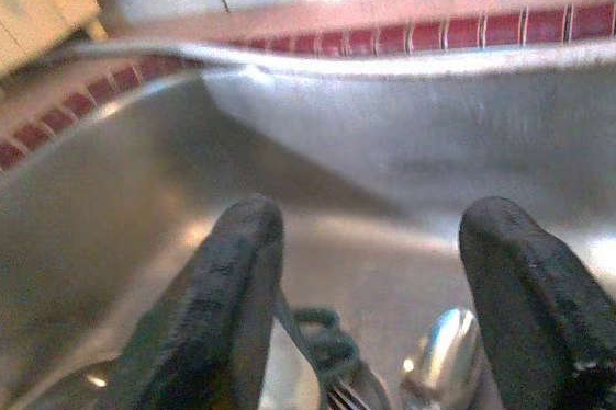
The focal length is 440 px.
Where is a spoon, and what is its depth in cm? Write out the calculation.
Pixel: (443, 373)
Edges: (402, 379), (472, 395)
Size in pixels = √((472 − 402)² + (395 − 379)²) = 72 px
Physical size ≈ 3.8 cm
Distance = focal length × physical size ÷ size in pixels = 440 × 3.8 ÷ 72 = 23.2 cm
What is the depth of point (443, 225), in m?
0.294
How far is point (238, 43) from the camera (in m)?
0.299
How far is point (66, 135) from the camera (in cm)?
29.6
